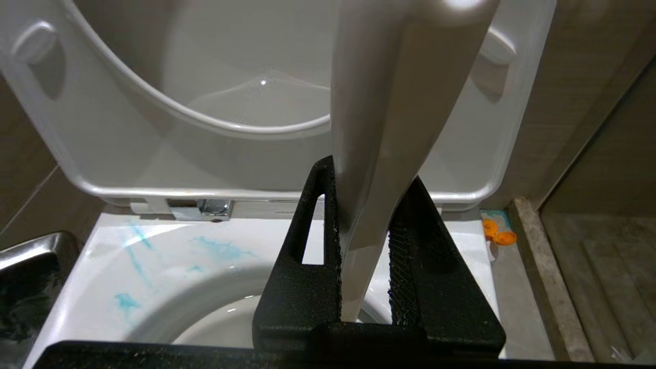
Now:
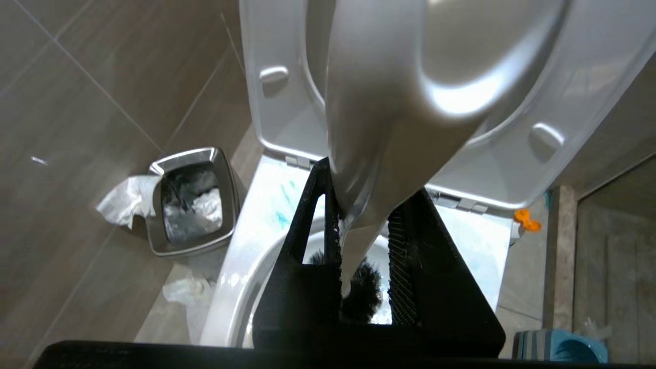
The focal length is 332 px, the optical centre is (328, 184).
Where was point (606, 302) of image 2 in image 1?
[618, 321]
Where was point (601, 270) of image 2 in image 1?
[594, 283]
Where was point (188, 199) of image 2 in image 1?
[21, 320]
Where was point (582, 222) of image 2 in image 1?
[551, 233]
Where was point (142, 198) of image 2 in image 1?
out of view
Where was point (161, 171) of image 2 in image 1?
out of view
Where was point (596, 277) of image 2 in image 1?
[593, 293]
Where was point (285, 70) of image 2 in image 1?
[47, 26]
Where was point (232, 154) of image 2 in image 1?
hidden
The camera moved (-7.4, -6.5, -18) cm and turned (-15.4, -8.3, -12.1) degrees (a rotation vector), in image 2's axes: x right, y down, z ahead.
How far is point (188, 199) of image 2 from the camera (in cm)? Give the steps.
In image 1: (21, 320)
Lens distortion: small
Corrected for the turn = (21, 320) rotated by (15.4, 8.3, 12.1) degrees = (101, 164)
Shift in x = 101 − 188 = -87 px
Pixels from centre = 101 − 328 = -227 px
Depth = (focal length × move right − pixels from centre × move ahead) / shift = (332 × (-7.4) − (-227) × (-18)) / (-87) = (-2456.8 − 4086) / (-87) = -6542.8 / (-87) = 75.2 cm
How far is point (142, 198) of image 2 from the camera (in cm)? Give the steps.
In image 1: out of view, so can't triangulate
Depth ≈ 65.0 cm
